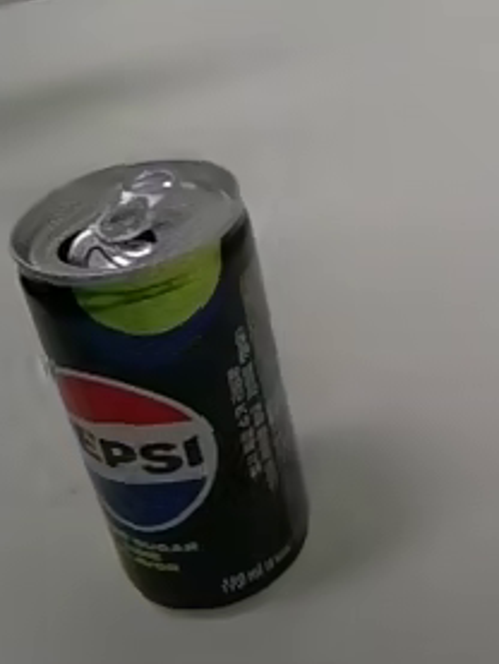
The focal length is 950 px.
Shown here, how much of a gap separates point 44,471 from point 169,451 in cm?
10.3

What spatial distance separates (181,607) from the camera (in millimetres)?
249

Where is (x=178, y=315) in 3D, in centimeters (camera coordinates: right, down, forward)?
(-1.4, -0.4, 19.7)

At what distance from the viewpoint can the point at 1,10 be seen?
785mm

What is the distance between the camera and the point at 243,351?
21.1 centimetres

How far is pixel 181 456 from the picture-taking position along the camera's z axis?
8.51 inches

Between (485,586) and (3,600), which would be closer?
(485,586)

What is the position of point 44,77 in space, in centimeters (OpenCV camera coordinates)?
(-13.6, -16.9, 62.0)

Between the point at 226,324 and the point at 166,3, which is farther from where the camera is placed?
the point at 166,3

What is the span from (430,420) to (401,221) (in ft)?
0.404

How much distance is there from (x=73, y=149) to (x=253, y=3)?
0.249 meters

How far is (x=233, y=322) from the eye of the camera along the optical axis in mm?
206

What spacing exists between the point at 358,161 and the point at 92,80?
9.25 inches

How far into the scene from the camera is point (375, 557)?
25.4 cm

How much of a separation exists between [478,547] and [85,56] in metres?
0.499

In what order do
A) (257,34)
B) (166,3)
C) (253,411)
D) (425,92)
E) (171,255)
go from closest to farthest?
(171,255)
(253,411)
(425,92)
(257,34)
(166,3)

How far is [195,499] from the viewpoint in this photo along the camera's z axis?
0.224m

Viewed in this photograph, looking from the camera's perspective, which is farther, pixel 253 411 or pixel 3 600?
pixel 3 600

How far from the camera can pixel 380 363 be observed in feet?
1.044

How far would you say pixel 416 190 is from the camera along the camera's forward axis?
0.409 metres

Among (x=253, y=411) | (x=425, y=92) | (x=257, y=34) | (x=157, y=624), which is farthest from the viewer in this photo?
(x=257, y=34)

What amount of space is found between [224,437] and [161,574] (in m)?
0.045

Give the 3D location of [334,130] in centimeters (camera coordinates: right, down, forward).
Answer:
(4.3, -10.3, 47.4)
